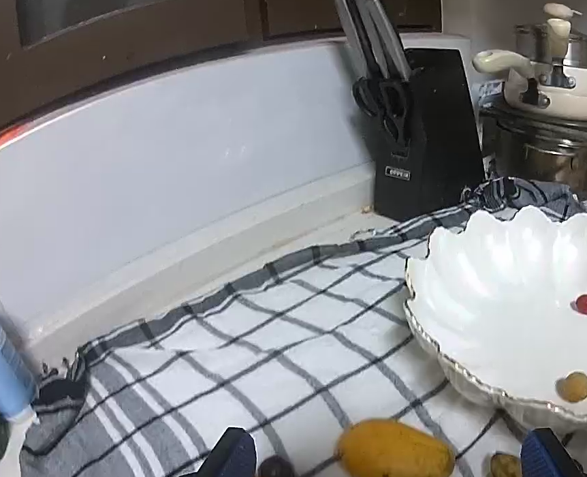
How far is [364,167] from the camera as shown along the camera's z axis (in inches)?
24.39

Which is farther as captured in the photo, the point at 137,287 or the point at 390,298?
the point at 137,287

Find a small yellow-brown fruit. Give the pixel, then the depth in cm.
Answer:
[574,386], 24.9 cm

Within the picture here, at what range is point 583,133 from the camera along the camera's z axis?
49.1 cm

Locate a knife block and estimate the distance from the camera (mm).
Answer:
[427,133], 492 mm

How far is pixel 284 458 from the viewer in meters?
0.274

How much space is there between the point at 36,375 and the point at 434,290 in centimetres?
43.5

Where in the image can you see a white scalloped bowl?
(502,296)

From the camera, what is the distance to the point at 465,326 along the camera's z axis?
34.6cm

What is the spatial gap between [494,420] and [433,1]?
71.4cm

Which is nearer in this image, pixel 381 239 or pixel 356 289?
pixel 356 289

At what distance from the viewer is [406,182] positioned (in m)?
0.538

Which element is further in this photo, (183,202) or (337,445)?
(183,202)

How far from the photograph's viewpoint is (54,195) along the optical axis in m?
0.397

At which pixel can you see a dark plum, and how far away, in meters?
[278, 475], 0.242 meters

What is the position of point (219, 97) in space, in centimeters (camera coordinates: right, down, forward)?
(-9.1, -16.6, 46.9)

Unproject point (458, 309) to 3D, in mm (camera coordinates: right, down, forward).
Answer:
(151, 63, 360)

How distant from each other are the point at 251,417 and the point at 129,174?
29.1cm

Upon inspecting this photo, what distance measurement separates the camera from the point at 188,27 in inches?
17.19

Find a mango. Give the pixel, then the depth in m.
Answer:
(395, 454), 0.225 m

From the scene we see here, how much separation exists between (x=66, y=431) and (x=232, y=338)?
197 millimetres

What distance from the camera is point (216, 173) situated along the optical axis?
50.0 centimetres
